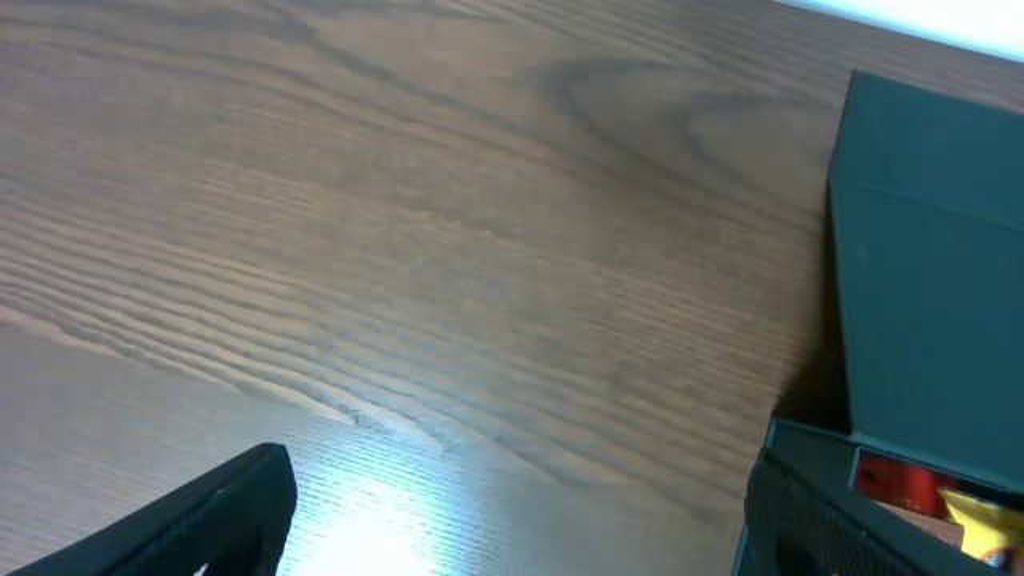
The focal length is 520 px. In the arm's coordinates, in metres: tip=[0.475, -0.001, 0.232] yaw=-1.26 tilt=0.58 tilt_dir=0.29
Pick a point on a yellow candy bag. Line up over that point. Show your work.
Yellow candy bag: at (994, 522)
Going straight down, the gripper lands at: (507, 386)
Gap right in the image ≈ 0.273 m
Gap up in the image ≈ -0.071 m
Image right, in the arm's axes = (cos(yaw), sin(yaw)) = (cos(-1.26), sin(-1.26)) = (0.306, -0.952)
Image up, in the arm's axes = (-sin(yaw), cos(yaw)) = (0.952, 0.306)
Move = gap right · image right + gap up · image up = 0.273 · (0.306, -0.952) + (-0.071) · (0.952, 0.306) = (0.016, -0.282) m
New position = tip + move = (0.475, -0.001) + (0.016, -0.282) = (0.491, -0.283) m
Distance to move = √(0.016² + (-0.282)²) = 0.282 m
Lined up before the move (within 0.02 m)? 0.282 ≥ 0.02, so no
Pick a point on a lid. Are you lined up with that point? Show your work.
Lid: at (925, 176)
Going straight down, the gripper lands at: (507, 386)
Gap right in the image ≈ 0.278 m
Gap up in the image ≈ 0.141 m
Image right, in the arm's axes = (cos(yaw), sin(yaw)) = (cos(-1.26), sin(-1.26)) = (0.306, -0.952)
Image up, in the arm's axes = (-sin(yaw), cos(yaw)) = (0.952, 0.306)
Move = gap right · image right + gap up · image up = 0.278 · (0.306, -0.952) + 0.141 · (0.952, 0.306) = (0.219, -0.222) m
New position = tip + move = (0.475, -0.001) + (0.219, -0.222) = (0.694, -0.223) m
Distance to move = √(0.219² + (-0.222)²) = 0.312 m
Lined up (within 0.02 m)? 0.312 ≥ 0.02, so no
